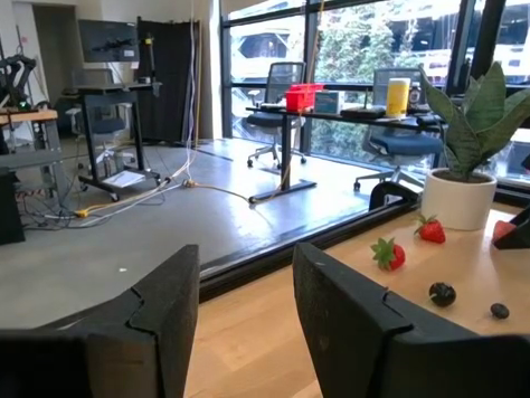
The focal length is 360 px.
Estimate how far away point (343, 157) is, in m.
3.670
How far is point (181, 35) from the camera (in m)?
4.342
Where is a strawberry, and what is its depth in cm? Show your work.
Pixel: (389, 256)
Edges: (378, 242), (399, 267)
Apparent size = sqrt((399 - 378)^2 + (267 - 242)^2) = 33 px
True size ≈ 4.2 cm
Depth = focal length * true size / apparent size = 360 * 4.2 / 33 = 45.8 cm
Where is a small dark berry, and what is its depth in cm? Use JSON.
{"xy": [499, 310], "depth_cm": 36.4}
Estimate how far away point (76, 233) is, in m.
2.554
